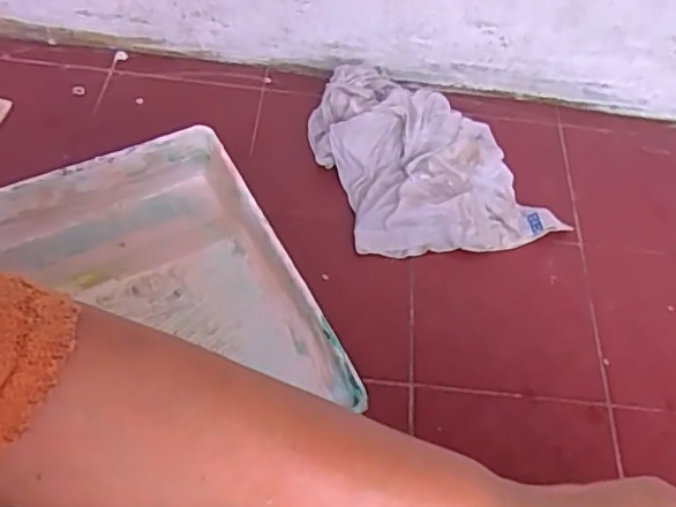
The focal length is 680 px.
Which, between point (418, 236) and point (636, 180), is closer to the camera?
point (418, 236)

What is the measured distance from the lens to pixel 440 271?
0.743 metres

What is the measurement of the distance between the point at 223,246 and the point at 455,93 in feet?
1.344

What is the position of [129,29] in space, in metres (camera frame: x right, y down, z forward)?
(-0.260, -0.280, 0.846)

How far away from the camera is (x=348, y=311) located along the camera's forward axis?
2.332ft

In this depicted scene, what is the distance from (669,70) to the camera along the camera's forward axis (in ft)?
2.910

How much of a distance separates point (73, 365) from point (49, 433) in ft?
0.085

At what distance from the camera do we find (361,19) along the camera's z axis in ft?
2.761

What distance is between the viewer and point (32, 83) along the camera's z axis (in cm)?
82.4

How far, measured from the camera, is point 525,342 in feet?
2.334

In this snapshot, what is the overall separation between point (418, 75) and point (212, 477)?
0.735m

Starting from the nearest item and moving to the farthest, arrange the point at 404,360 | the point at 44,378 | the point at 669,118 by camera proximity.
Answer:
the point at 44,378 → the point at 404,360 → the point at 669,118

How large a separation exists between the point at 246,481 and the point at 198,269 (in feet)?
1.470

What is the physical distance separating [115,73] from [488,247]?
50.6 centimetres

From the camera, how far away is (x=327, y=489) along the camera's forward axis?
0.866 ft

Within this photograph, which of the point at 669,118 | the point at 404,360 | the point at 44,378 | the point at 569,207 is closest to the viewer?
the point at 44,378

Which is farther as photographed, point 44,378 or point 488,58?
point 488,58

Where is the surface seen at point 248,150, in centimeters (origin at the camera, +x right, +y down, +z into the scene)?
(-10.9, -12.6, 82.6)

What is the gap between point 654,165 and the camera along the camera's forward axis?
0.858m

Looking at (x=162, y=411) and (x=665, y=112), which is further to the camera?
(x=665, y=112)

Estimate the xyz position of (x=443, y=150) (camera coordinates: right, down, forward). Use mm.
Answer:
(127, -125, 817)

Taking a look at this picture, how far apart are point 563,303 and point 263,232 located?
1.100ft

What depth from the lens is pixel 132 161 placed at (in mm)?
693
